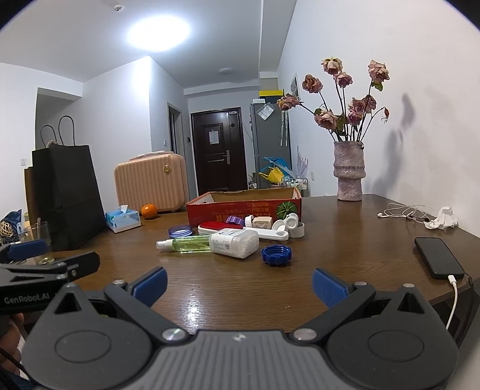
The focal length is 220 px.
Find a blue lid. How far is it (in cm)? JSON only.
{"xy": [277, 255], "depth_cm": 38.4}
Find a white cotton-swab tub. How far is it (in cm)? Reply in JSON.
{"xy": [235, 242], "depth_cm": 41.5}
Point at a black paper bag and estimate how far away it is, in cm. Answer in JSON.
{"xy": [66, 195], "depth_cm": 51.7}
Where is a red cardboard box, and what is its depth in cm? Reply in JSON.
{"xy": [240, 207], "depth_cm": 62.1}
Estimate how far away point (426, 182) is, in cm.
55.8
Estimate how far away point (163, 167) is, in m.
0.841
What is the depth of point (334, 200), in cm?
86.7
